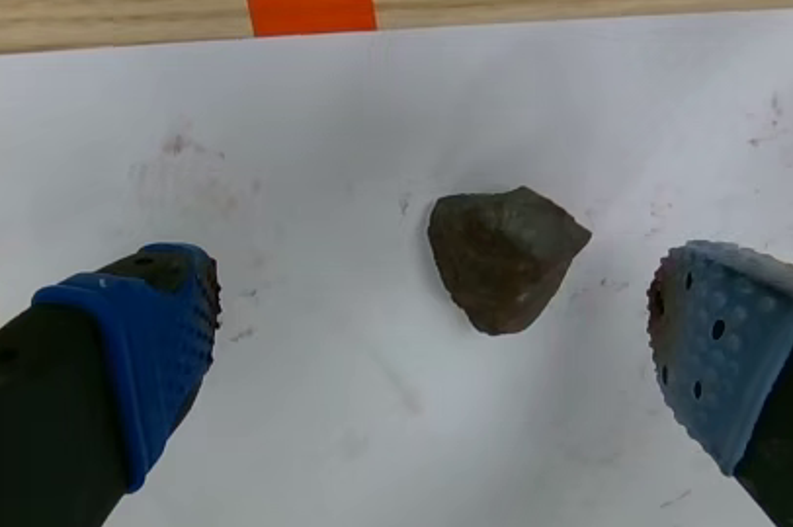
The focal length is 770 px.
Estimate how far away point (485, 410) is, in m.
0.156
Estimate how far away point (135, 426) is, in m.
0.102
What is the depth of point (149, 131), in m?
0.133
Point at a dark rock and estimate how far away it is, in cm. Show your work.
Location: (506, 256)
Endpoints: (432, 210), (556, 293)
Apparent size = √((556 − 432)² + (293 − 210)²) = 149 px
Physical size ≈ 2.5 cm
Distance from the camera = focal length × physical size ÷ apparent size = 770 × 2.5 ÷ 149 = 12.9 cm
